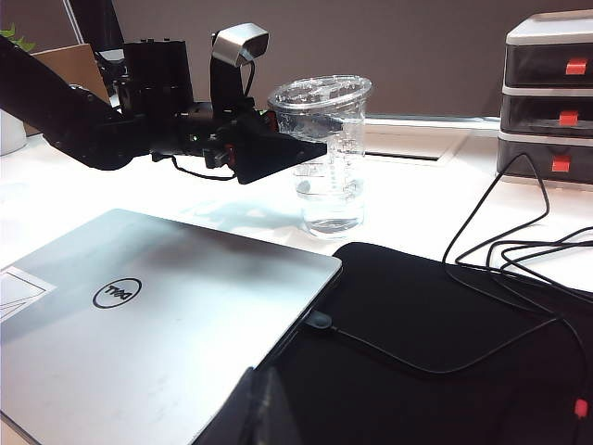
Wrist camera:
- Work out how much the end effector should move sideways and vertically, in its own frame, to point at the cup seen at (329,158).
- 28 millimetres to the right / 71 millimetres down
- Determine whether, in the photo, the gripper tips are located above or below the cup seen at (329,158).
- below
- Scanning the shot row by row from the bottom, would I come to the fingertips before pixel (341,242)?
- yes
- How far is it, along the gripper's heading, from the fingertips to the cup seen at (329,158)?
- 299 millimetres
